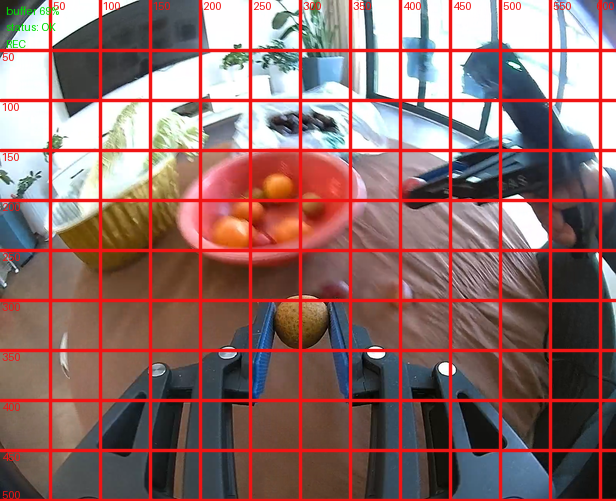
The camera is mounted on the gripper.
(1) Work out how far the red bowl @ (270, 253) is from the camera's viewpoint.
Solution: approx. 0.178 meters
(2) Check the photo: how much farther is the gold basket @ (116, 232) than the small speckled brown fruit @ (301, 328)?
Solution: approx. 0.117 meters
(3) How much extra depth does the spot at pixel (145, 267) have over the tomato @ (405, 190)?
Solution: approx. 0.066 meters
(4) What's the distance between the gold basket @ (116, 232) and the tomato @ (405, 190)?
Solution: approx. 0.311 meters
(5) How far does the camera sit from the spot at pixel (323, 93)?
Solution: approx. 0.366 meters
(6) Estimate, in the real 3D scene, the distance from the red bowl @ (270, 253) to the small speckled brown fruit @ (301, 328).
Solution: approx. 0.087 meters
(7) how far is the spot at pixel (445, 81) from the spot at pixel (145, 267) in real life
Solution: approx. 2.656 meters
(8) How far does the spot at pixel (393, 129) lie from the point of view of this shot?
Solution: approx. 1.659 meters
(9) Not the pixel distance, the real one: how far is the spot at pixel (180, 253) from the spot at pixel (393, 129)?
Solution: approx. 1.913 meters
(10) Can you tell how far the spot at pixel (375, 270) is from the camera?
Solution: approx. 0.228 meters
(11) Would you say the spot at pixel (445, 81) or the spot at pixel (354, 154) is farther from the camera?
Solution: the spot at pixel (445, 81)
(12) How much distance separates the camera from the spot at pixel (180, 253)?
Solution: approx. 0.265 meters
